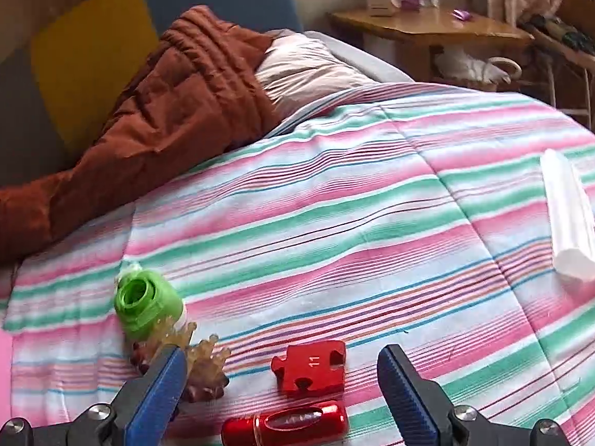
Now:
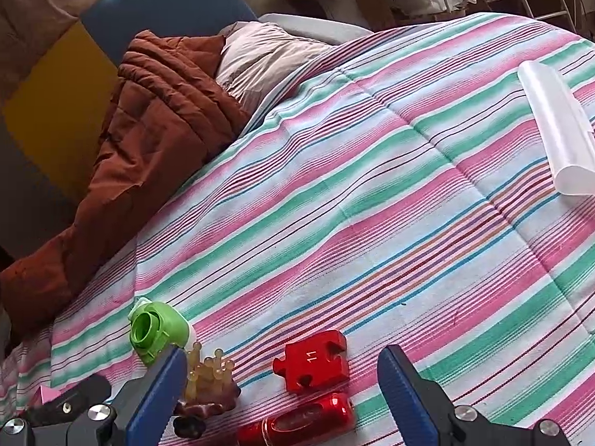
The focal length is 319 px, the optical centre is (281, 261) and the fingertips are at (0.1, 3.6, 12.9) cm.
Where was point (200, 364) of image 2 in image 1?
[193, 346]
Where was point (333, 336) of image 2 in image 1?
[338, 347]
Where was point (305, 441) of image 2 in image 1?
[292, 444]
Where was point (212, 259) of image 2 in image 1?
[218, 245]
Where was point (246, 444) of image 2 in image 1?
[229, 436]
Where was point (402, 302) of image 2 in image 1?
[405, 330]
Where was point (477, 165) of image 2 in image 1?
[490, 227]
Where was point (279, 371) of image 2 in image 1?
[277, 369]
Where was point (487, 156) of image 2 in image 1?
[500, 221]
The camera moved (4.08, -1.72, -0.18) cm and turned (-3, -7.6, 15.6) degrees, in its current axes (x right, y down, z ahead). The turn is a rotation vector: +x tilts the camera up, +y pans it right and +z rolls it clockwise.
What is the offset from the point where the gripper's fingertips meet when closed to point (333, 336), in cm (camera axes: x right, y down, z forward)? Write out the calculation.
Same point in image 1: (338, 347)
Lens distortion: small
With the camera's turn undone = (338, 347) rotated by (3, 7.6, -15.6) degrees = (401, 308)
Shift in x = 401 − 333 = 68 px
Pixels from centre = 401 − 281 = 120 px
Depth = (focal length × move right − pixels from centre × move ahead) / shift = (319 × 4.08 − 120 × (-0.18)) / 68 = (1301.52 − (-21.6)) / 68 = 1323.12 / 68 = 19.5 cm
Right of the camera ≈ 3.3 cm
Down from the camera ≈ 4.8 cm
From the fingertips = (right, down, depth) − fingertips = (3.3, 4.8, 19.5) − (0.1, 3.6, 12.9) = (3.2, 1.2, 6.6) cm
Would closing now pinch that exact spot? no
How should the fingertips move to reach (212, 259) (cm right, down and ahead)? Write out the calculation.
Same point in image 1: (218, 245)
Lens distortion: small
With the camera's turn undone = (218, 245) rotated by (3, 7.6, -15.6) degrees = (256, 240)
Shift in x = 256 − 212 = 44 px
Pixels from centre = 256 − 281 = -25 px
Depth = (focal length × move right − pixels from centre × move ahead) / shift = (319 × 4.08 − (-25) × (-0.18)) / 44 = (1301.52 − 4.5) / 44 = 1297.02 / 44 = 29.5 cm
Right of the camera = (x − centre x) × depth / focal length = (212 − 281) × 29.5 / 319 = -6.4 cm
Down from the camera = (y − centre y) × depth / focal length = (259 − 261) × 29.5 / 319 = -0.2 cm
From the fingertips = (right, down, depth) − fingertips = (-6.4, -0.2, 29.5) − (0.1, 3.6, 12.9) = (-6.5, -3.8, 16.6) cm
Would closing now pinch that exact spot? no
